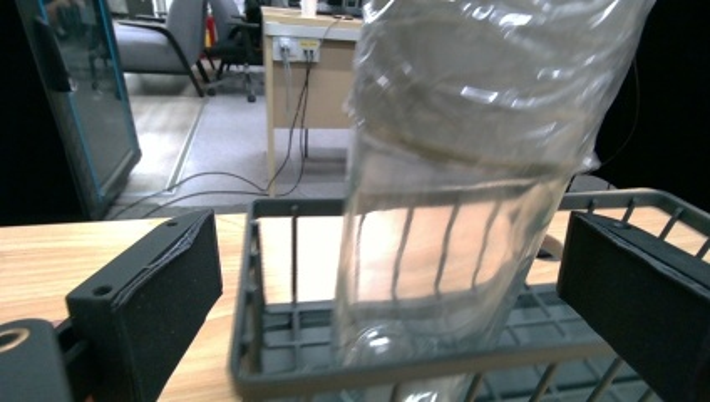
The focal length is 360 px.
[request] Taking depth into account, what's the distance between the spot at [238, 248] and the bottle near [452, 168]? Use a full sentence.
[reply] The distance of the spot at [238, 248] from the bottle near [452, 168] is about 0.244 m.
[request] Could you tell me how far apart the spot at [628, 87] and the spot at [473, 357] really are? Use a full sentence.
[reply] The distance separating the spot at [628, 87] and the spot at [473, 357] is roughly 1.447 m.
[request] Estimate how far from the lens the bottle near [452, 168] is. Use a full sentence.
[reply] Looking through the camera, the bottle near [452, 168] is about 0.081 m away.
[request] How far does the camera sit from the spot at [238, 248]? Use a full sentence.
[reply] As far as I can tell, the spot at [238, 248] is 0.291 m from the camera.
